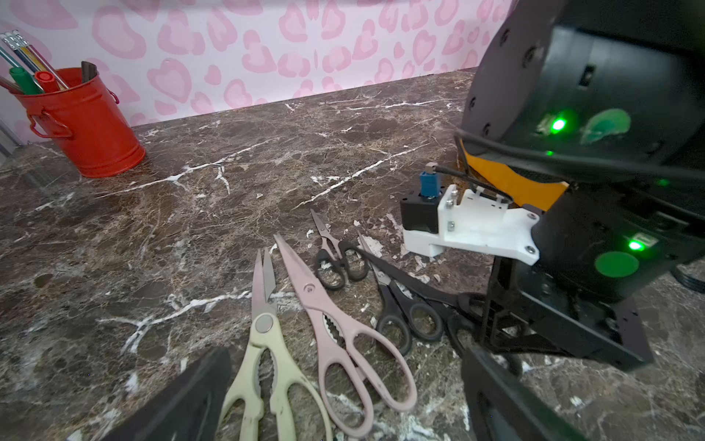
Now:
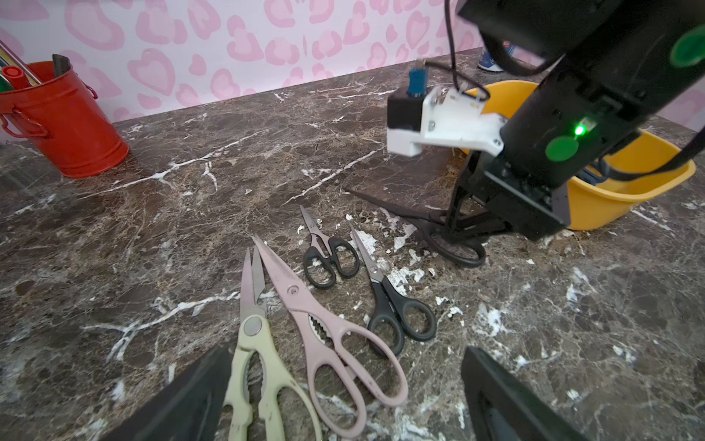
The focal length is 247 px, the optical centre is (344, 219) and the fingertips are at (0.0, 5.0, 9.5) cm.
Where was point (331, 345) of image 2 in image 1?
[343, 344]
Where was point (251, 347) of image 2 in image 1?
[263, 343]
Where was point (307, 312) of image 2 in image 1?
[321, 311]
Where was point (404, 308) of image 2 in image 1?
[411, 311]
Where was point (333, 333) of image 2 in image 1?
[346, 333]
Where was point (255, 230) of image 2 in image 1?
[265, 233]
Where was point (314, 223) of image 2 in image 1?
[325, 227]
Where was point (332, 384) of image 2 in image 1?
[340, 383]
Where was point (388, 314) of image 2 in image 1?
[396, 316]
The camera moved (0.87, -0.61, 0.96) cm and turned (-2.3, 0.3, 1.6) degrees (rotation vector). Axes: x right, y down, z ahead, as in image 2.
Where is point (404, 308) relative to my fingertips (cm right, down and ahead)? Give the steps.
Same point in image 1: (411, 311)
Lens distortion: small
With the camera's turn undone = (411, 311) rotated by (2.3, -0.3, -1.6) degrees = (411, 298)
Shift in y = 298 - 308 = -10 px
Pixels from centre = 298 - 219 = 79 px
Depth = (focal length × move down - pixels from centre × move ahead) / shift = (247 × (-0.61) - 79 × 0.96) / (-10) = (-150.67 - 75.84) / (-10) = -226.51 / (-10) = 22.7 cm
Right of the camera ≈ 5.5 cm
Down from the camera ≈ 7.7 cm
From the fingertips = (right, down, depth) - fingertips = (5.5, 7.7, 22.7) - (0.0, 5.0, 9.5) = (5.5, 2.7, 13.2) cm
If I closed now, would that point be between the fingertips? no
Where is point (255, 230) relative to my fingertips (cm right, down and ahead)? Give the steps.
Same point in image 1: (265, 233)
Lens distortion: small
With the camera's turn undone = (265, 233) rotated by (2.3, -0.3, -1.6) degrees = (264, 225)
Shift in x = 264 - 255 = 9 px, too small to triangulate
Depth by eye ≈ 29.8 cm
Right of the camera = (x - centre x) × depth / focal length = (255 - 344) × 29.8 / 247 = -10.7 cm
Down from the camera = (y - centre y) × depth / focal length = (230 - 219) × 29.8 / 247 = 1.3 cm
From the fingertips = (right, down, depth) - fingertips = (-10.7, 1.3, 29.8) - (0.0, 5.0, 9.5) = (-10.7, -3.7, 20.3) cm
If I closed now, would that point be between the fingertips? no
